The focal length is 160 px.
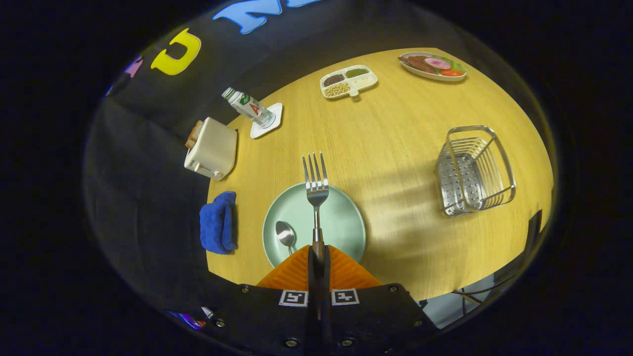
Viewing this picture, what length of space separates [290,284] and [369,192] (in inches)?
8.60

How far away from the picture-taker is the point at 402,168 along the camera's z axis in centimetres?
25.3

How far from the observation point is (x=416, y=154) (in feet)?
0.809

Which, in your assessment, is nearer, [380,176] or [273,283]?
[273,283]

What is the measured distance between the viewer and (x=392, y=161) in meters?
0.261

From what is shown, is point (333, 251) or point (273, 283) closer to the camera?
point (273, 283)

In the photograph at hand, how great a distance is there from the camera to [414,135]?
9.85 inches

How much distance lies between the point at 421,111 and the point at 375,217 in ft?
0.867

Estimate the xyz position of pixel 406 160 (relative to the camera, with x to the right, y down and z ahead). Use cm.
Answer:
(15.2, -3.9, 25.2)

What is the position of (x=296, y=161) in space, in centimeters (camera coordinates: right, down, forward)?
(-5.6, -4.9, 36.3)

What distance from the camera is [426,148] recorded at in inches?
9.50

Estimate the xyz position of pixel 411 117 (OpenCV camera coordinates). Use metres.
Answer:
(0.182, -0.145, 0.258)

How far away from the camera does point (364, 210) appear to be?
264 millimetres

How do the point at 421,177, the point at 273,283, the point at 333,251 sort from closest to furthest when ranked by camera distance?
the point at 273,283 → the point at 333,251 → the point at 421,177

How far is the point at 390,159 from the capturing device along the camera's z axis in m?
0.263

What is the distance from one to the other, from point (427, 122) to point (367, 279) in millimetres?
315

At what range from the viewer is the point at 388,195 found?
257 millimetres

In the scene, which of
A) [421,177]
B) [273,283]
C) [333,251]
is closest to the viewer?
[273,283]

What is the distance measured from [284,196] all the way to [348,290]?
0.876 ft

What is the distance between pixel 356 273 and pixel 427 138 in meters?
0.284

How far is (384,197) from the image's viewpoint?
258mm

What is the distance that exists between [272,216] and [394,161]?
27.1 cm
